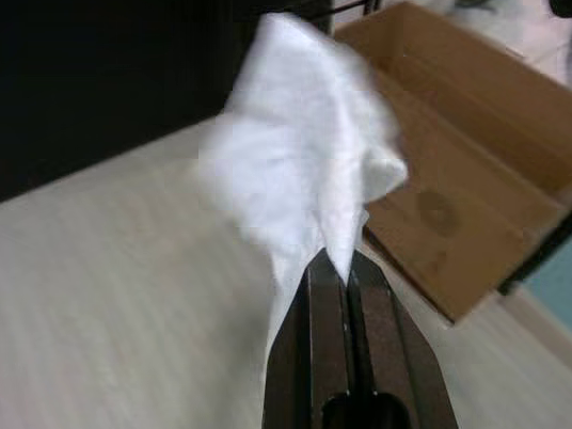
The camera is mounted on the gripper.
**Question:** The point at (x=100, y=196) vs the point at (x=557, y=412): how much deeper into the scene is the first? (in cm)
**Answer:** 22.2 cm

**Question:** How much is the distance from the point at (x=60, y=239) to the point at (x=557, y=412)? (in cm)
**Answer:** 107.5 cm

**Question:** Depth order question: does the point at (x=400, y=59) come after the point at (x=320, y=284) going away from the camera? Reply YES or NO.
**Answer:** YES

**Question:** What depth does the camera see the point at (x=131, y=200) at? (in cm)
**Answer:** 102.6 cm

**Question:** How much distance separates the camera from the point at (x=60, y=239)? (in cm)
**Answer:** 96.9 cm

